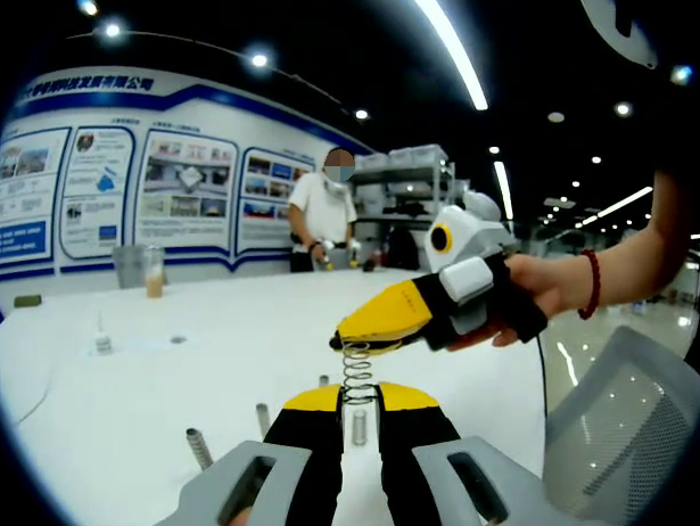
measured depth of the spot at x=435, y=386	12.6 in
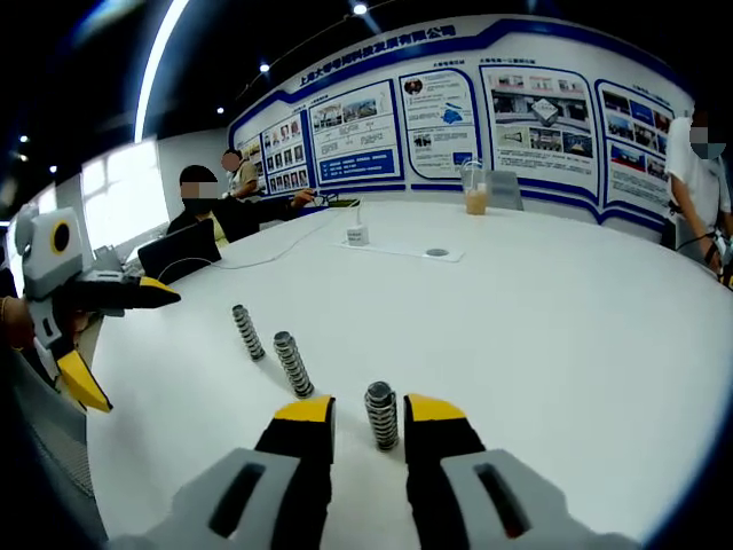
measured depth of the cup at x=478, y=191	25.9 in
